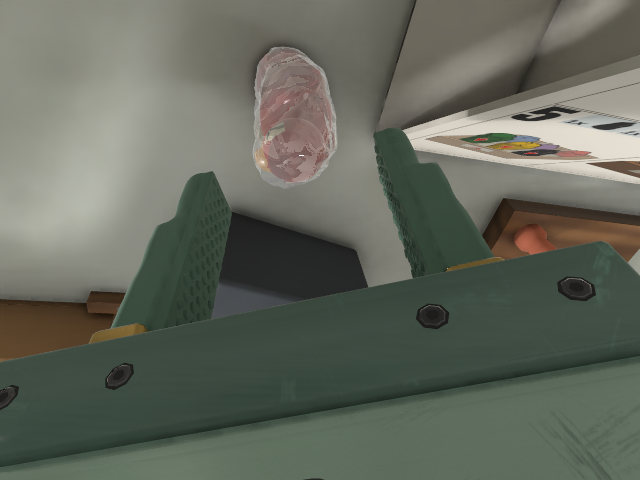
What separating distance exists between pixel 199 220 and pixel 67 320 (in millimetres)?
240

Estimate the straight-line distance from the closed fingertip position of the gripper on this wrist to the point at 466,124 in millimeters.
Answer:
78

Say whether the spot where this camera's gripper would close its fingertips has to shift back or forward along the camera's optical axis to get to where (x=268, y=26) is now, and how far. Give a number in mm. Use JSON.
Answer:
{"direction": "forward", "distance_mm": 65}

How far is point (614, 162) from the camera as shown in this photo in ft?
0.740

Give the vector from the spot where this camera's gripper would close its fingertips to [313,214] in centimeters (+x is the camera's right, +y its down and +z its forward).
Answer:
(0.3, 0.6, 14.3)

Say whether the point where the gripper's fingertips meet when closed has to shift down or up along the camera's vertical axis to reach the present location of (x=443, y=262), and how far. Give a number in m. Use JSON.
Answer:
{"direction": "down", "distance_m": 0.029}

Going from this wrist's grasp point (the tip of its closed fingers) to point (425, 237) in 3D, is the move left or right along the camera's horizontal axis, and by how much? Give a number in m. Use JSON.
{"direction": "right", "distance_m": 0.033}

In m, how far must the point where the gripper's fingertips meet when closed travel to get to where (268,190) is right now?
0.129

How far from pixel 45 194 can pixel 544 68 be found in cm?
31.4

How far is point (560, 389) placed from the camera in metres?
0.047

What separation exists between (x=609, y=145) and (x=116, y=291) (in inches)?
12.92

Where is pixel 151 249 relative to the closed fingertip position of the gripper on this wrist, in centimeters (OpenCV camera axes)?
(-4.0, 2.7, -3.6)

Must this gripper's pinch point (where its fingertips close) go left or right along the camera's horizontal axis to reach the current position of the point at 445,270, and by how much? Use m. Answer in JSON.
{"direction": "right", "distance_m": 0.034}

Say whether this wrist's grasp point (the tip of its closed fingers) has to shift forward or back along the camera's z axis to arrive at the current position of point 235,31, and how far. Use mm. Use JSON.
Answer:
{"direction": "forward", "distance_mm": 64}

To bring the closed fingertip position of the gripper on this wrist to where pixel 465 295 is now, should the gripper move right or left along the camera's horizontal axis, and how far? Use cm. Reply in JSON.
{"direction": "right", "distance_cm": 3.0}

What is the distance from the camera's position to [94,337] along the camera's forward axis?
87 mm

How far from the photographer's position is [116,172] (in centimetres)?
25.4

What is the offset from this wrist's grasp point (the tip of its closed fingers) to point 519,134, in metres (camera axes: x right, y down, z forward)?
(0.098, -0.023, 0.030)

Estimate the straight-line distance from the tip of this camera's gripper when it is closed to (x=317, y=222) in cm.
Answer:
14.9

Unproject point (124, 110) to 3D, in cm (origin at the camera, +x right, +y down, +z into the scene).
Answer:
(-11.3, -7.5, 23.2)
